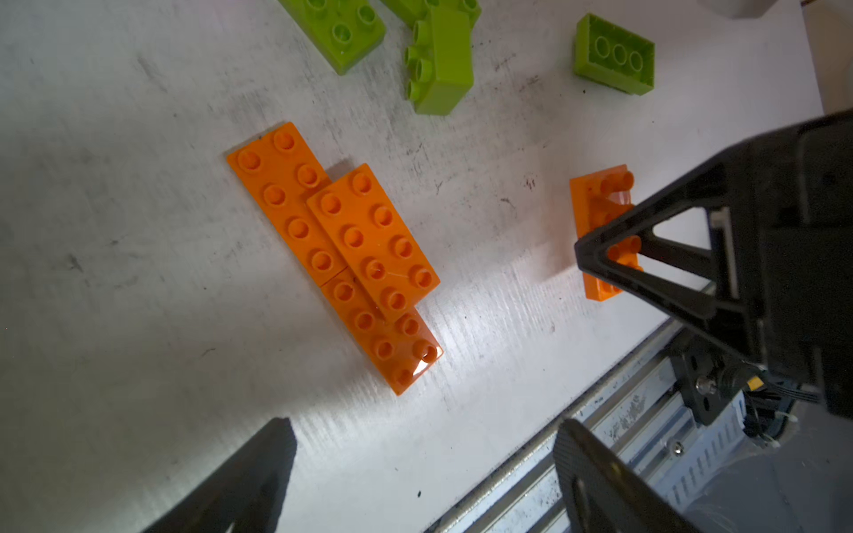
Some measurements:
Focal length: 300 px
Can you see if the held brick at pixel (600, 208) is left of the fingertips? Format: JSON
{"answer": false}
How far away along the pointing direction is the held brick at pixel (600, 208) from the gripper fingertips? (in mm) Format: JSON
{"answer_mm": 106}
